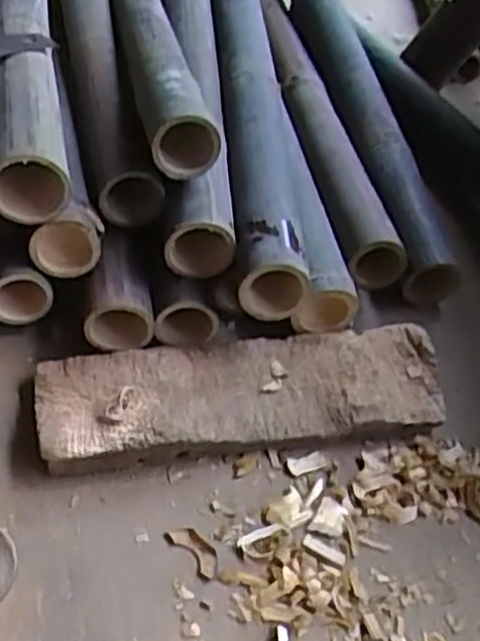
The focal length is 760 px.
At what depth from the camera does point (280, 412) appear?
622mm

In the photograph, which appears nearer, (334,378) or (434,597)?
(434,597)

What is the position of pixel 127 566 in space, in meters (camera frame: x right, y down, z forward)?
(-0.084, 0.183, 0.549)

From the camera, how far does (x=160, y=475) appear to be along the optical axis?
0.598m

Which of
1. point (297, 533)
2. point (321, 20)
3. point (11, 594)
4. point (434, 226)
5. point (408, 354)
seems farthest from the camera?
point (321, 20)

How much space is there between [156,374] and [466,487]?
26.7cm

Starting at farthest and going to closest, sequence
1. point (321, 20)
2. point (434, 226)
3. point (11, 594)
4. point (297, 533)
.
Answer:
point (321, 20), point (434, 226), point (297, 533), point (11, 594)

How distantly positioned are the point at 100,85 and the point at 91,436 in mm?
329

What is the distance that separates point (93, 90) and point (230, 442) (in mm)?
352

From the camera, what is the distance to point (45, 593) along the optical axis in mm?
526

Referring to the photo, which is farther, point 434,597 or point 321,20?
point 321,20

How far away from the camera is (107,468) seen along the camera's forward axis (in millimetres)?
587

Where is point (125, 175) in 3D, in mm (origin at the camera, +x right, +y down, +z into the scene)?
(-93, -118, 621)

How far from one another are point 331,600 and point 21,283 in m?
0.353

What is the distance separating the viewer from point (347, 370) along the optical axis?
24.97 inches

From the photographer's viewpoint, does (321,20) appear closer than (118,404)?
No

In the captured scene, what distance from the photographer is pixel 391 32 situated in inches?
42.80

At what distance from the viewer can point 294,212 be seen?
0.642m

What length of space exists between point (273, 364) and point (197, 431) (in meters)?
0.095

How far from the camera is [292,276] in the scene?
0.601 meters

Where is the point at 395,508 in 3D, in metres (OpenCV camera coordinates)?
(0.123, 0.149, 0.601)

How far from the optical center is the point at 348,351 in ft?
2.112

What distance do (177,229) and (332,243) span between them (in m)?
0.144
